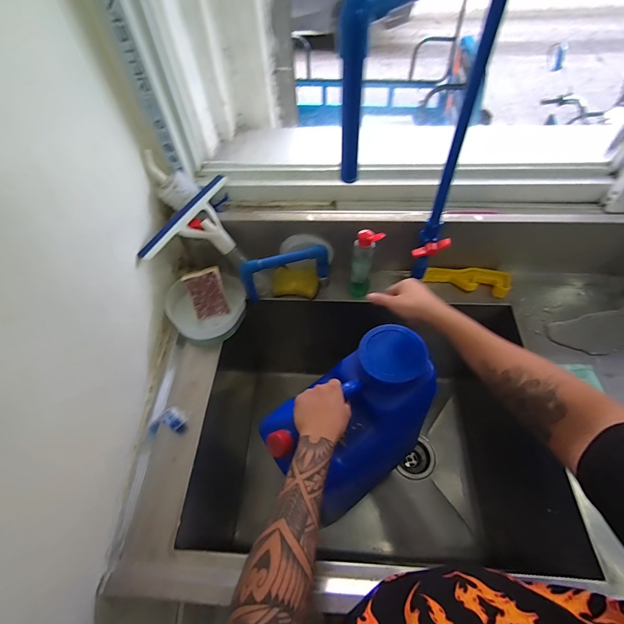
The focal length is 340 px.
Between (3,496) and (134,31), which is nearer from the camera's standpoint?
(3,496)

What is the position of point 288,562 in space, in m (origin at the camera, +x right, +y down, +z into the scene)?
(-0.024, 0.262, 0.356)

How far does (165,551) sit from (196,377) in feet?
0.89

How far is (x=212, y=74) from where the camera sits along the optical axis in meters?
0.76

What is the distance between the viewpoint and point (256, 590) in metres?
0.33

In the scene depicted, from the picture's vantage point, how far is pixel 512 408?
1.373 ft

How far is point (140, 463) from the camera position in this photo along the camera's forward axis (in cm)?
55.1

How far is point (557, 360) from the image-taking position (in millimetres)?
647

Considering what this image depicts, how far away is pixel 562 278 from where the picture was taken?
714mm

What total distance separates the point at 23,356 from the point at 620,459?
0.62 m

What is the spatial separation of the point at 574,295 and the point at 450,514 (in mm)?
567

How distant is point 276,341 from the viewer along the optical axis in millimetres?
1007

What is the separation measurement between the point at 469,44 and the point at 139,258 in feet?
6.37

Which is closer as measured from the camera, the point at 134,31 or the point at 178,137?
the point at 134,31

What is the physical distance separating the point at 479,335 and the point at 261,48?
0.81 metres

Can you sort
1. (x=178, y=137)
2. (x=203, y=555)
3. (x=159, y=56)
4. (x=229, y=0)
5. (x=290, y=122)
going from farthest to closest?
1. (x=290, y=122)
2. (x=229, y=0)
3. (x=178, y=137)
4. (x=159, y=56)
5. (x=203, y=555)

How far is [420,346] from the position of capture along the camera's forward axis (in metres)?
0.60

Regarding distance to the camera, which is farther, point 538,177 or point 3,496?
point 538,177

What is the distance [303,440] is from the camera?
478 millimetres

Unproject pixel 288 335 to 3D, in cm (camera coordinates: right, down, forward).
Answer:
(-6.9, 6.9, 101.5)

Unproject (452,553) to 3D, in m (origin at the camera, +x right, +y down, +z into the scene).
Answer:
(0.323, 0.558, 0.784)

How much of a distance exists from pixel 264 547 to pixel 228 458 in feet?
1.74

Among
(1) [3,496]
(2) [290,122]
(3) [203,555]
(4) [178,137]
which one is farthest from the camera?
(2) [290,122]
